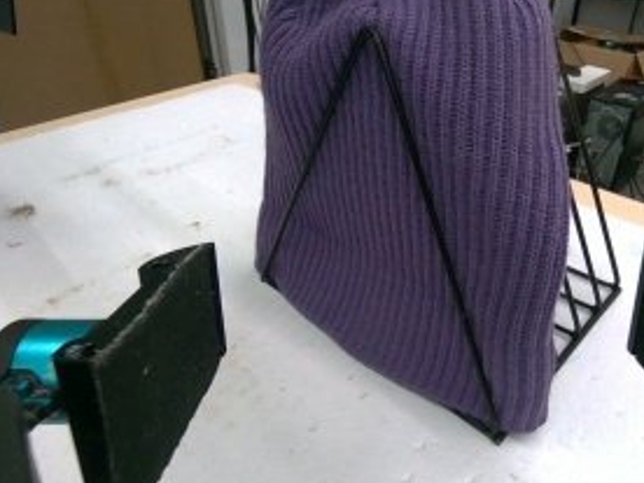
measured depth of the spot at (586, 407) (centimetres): 25.4
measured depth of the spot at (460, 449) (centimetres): 24.1
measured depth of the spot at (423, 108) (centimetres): 20.3
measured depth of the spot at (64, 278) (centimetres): 37.8
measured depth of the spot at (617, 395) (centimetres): 25.9
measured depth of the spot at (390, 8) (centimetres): 20.7
